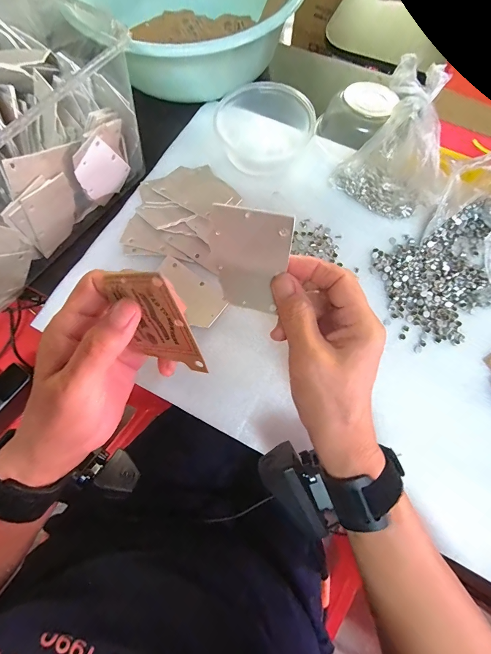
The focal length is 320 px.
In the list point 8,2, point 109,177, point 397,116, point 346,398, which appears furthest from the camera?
point 8,2

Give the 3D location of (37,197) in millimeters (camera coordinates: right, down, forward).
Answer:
(-191, -120, 292)

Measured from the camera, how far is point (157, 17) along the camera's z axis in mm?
480

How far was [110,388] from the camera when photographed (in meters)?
0.22

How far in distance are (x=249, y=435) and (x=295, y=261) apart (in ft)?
0.55

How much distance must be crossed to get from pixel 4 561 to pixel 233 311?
0.27 m

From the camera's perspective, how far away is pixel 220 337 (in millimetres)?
320

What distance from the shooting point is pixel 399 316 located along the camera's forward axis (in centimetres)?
32.5

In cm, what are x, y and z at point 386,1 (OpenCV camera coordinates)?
(27.0, -62.5, 60.8)

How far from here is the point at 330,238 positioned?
356mm

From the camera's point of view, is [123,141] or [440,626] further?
[123,141]

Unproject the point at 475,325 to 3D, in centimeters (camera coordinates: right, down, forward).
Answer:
(23.3, -0.2, 32.1)

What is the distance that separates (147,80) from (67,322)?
338mm

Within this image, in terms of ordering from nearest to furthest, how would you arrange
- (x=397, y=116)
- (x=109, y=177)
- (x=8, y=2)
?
(x=397, y=116) → (x=109, y=177) → (x=8, y=2)

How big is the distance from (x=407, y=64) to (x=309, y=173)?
5.23 inches

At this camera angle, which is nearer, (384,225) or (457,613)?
(457,613)

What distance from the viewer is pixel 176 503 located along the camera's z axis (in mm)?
371

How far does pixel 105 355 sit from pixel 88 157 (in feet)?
0.78

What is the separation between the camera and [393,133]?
32.0cm

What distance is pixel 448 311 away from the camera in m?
0.32

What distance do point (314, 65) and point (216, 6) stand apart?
18.1 centimetres

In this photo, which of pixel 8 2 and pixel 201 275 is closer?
pixel 201 275

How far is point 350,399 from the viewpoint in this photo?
19.5 cm
